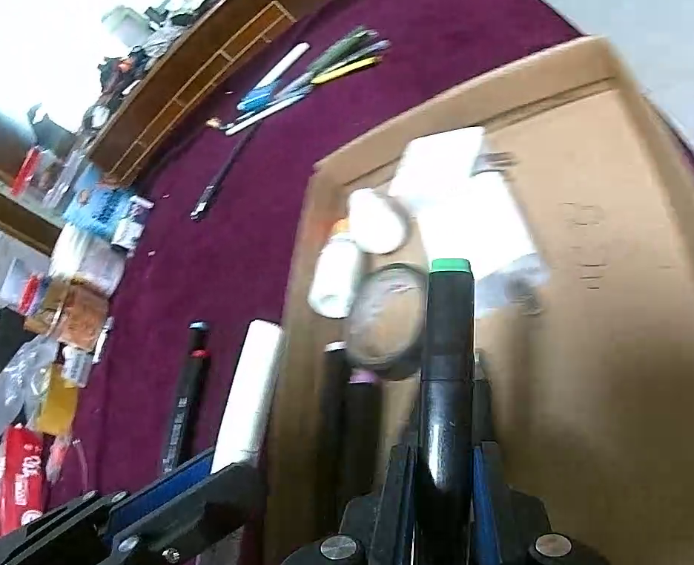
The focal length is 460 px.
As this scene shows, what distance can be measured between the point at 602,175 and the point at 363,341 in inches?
5.94

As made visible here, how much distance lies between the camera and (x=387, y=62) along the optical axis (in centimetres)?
41.4

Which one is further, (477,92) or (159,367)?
(159,367)

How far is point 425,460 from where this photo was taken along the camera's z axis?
0.11 m

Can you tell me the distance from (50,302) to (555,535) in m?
0.65

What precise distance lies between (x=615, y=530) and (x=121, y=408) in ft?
1.60

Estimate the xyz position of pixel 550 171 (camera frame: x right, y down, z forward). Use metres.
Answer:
(0.103, -0.061, 0.217)

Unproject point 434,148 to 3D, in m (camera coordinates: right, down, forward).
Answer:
(0.048, -0.077, 0.251)

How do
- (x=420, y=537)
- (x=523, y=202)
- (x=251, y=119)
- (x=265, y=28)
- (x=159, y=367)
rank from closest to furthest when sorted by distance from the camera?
(x=420, y=537) → (x=523, y=202) → (x=159, y=367) → (x=251, y=119) → (x=265, y=28)

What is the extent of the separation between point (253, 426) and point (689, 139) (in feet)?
4.08

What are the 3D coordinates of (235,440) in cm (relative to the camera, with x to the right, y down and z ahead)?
(-3.8, 5.0, 14.0)

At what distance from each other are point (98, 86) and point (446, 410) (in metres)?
1.68

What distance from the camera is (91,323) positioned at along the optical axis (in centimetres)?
57.3

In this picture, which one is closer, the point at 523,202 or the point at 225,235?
the point at 523,202

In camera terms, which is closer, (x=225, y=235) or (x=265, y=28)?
(x=225, y=235)

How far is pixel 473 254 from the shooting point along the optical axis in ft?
0.64

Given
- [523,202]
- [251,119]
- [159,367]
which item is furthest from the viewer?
[251,119]

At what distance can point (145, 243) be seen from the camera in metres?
0.62

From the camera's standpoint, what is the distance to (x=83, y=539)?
12.9 centimetres

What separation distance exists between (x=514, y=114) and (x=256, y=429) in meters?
0.22

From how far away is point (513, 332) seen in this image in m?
0.19

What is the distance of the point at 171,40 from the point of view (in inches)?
44.07

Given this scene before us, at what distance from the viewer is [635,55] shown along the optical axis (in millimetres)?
1126
